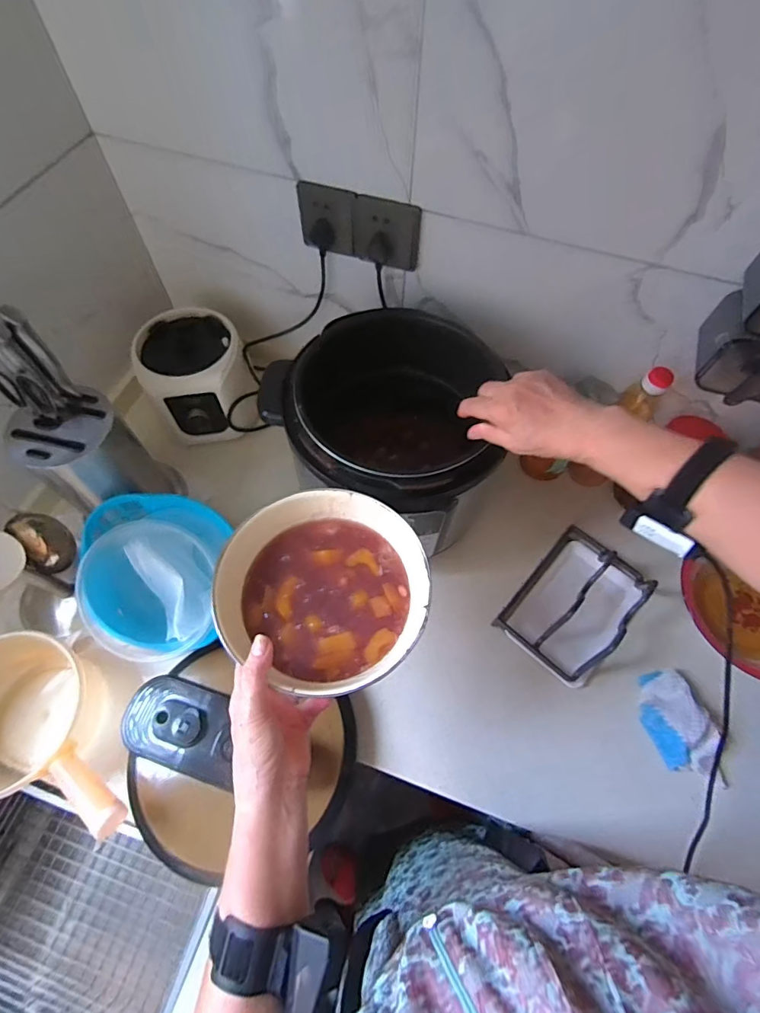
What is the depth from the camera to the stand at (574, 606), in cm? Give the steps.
Edge pixels: (617, 553), (532, 658)
Physical span parallel to the image plane ~ 19.9 cm
Span in pixels = sqrt((617 - 532)**2 + (658 - 553)**2) = 135 px
Focal length ~ 460 px
Depth = focal length * physical span / span in pixels = 460 * 19.9 / 135 = 67.8 cm
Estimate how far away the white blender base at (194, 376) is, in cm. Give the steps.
Edge pixels: (194, 307), (194, 444)
Physical span parallel to the image plane ~ 24.0 cm
Span in pixels = 444 - 307 = 137 px
Depth = focal length * physical span / span in pixels = 460 * 24.0 / 137 = 80.6 cm
